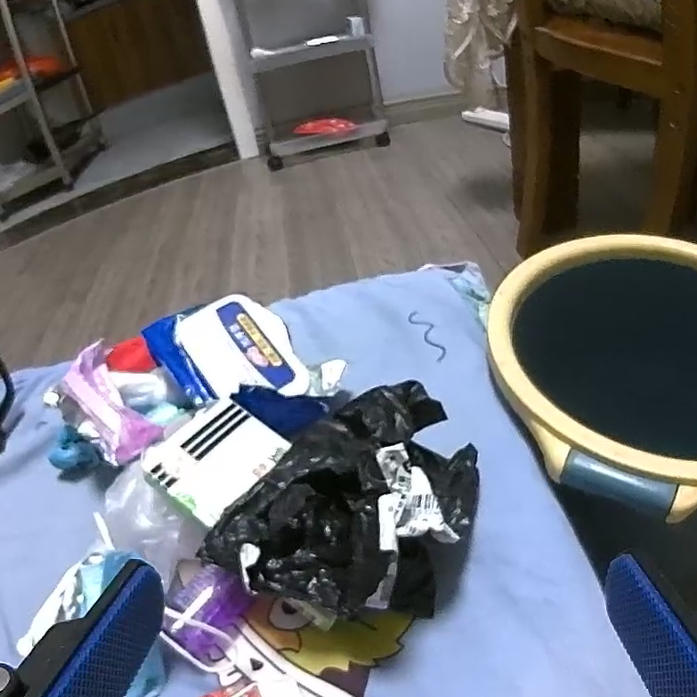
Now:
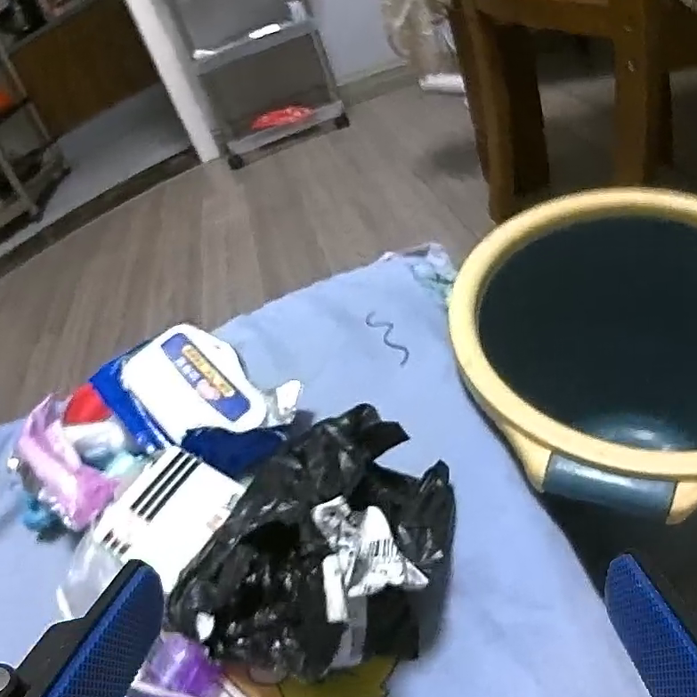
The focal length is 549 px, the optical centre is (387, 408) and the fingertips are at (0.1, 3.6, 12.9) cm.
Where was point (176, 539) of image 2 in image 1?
[223, 480]
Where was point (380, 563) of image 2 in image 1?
[422, 513]
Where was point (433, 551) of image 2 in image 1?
[461, 518]
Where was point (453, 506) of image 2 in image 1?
[477, 487]
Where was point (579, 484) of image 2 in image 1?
[592, 478]
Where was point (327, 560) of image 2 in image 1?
[383, 498]
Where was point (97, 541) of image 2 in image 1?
[144, 473]
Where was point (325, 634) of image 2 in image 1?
[369, 568]
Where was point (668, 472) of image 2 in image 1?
[673, 475]
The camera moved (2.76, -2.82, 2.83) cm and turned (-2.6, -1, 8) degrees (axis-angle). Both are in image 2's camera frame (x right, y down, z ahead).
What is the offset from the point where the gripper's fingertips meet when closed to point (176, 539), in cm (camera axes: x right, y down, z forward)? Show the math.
Same point in image 1: (223, 480)
Lens distortion: too large to triangulate
Depth ≈ 24.8 cm
Right of the camera ≈ -10.2 cm
Down from the camera ≈ 6.4 cm
Offset = (right, down, depth) − fingertips = (-10.2, 6.4, 24.8) − (0.1, 3.6, 12.9) = (-10.3, 2.8, 11.9) cm
Between the fingers? no
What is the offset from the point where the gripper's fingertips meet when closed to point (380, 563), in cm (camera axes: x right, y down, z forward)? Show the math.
Same point in image 1: (422, 513)
Lens distortion: small
Without the rotation = (422, 513) rotated by (2.6, 1, -8) degrees = (444, 481)
Disparity in y = 481 − 563 = -82 px
Pixels from centre = 481 − 408 = 73 px
Depth = (focal length × move down − pixels from centre × move ahead) ÷ disparity = (549 × (-2.82) − 73 × 2.83) ÷ (-82) = (-1548.18 − 206.59) ÷ (-82) = -1754.77 ÷ (-82) = 21.4 cm
Right of the camera = (x − centre x) × depth ÷ focal length = (380 − 387) × 21.4 ÷ 549 = -0.3 cm
Down from the camera = (y − centre y) × depth ÷ focal length = (563 − 408) × 21.4 ÷ 549 = 6.0 cm
Offset = (right, down, depth) − fingertips = (-0.3, 6.0, 21.4) − (0.1, 3.6, 12.9) = (-0.4, 2.4, 8.5) cm
Between the fingers? no
